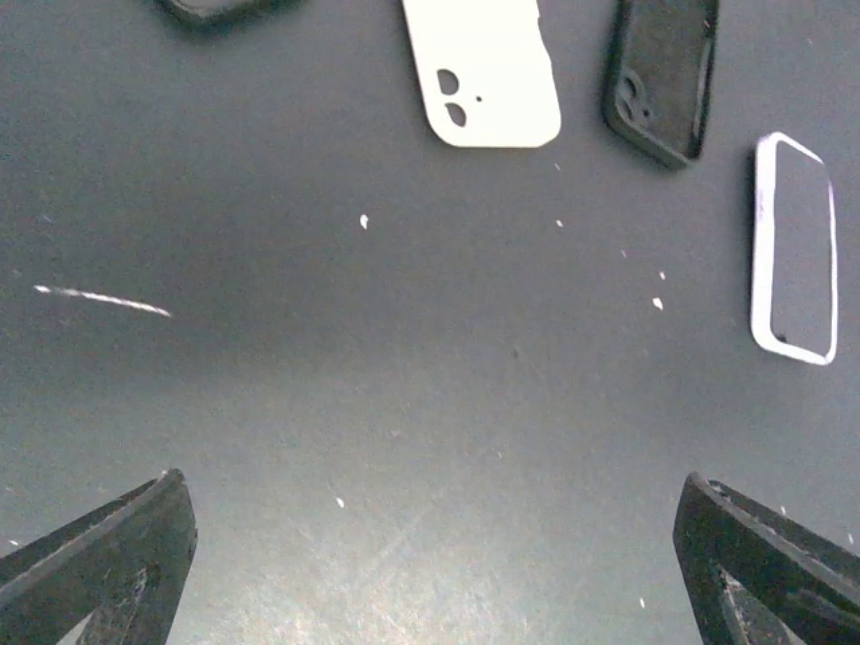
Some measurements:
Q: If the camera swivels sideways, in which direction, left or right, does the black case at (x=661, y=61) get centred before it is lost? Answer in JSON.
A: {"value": "right"}
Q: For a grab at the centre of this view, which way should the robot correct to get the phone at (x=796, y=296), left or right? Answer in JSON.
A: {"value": "right"}
